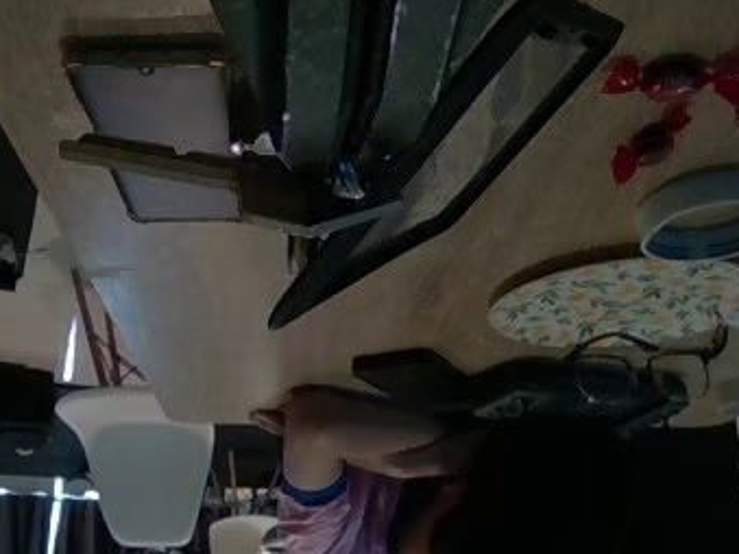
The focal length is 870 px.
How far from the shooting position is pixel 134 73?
0.36 meters

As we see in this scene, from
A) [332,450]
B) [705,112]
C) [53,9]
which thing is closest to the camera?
[53,9]

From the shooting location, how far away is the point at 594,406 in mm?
835

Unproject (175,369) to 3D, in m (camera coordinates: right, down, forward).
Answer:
(-0.180, 0.086, 0.806)

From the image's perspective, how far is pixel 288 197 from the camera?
102 mm

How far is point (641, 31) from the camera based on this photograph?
0.37m

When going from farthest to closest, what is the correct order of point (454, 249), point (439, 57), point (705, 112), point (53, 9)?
1. point (454, 249)
2. point (705, 112)
3. point (53, 9)
4. point (439, 57)

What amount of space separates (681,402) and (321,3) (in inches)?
32.82

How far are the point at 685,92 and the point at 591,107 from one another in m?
0.04

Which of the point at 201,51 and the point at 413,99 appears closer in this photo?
the point at 413,99

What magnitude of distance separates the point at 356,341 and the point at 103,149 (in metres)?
0.60

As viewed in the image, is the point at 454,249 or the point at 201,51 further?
the point at 454,249

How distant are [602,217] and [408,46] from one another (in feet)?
1.54

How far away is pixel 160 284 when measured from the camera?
0.61m

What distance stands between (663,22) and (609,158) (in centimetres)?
10.7

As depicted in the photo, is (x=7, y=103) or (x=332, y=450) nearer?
(x=7, y=103)

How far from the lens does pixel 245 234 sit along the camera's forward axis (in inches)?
21.01

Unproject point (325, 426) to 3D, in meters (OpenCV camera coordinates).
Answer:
(-0.042, 0.147, 0.865)

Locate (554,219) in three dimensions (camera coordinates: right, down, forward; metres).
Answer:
(0.109, -0.034, 0.534)

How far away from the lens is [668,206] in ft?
1.62

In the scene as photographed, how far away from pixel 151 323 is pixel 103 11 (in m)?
0.38

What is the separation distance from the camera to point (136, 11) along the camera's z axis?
1.110 feet

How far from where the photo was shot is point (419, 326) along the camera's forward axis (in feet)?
2.34
